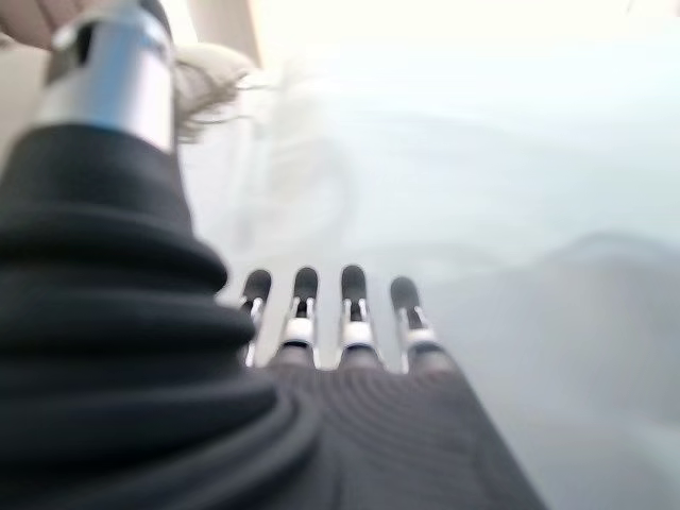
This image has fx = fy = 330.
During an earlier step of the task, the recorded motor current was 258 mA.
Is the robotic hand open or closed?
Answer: It is open, with fingers extended.
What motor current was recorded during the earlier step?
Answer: The recorded motor current was 258 mA.
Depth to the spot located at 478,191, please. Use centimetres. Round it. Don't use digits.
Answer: twenty-nine centimetres
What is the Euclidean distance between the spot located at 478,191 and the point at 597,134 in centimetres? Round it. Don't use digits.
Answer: twelve centimetres
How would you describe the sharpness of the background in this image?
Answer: The background is noticeably blurred and lacks fine detail.
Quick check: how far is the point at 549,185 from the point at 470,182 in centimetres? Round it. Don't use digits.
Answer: six centimetres
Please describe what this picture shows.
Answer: The picture shows a dark robotic hand with four extended fingers and a large ribbed black part in the left foreground, set against a bright, blurred, whitish background.
